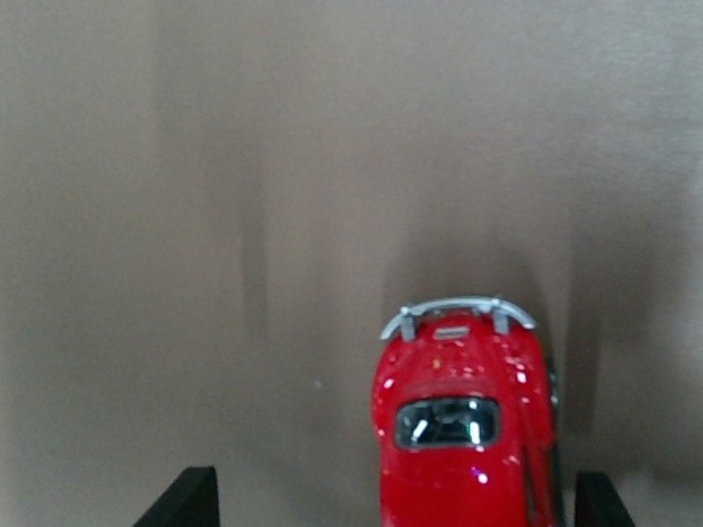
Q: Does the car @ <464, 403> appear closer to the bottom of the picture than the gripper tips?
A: No.
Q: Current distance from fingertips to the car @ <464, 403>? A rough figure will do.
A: 2 inches away.
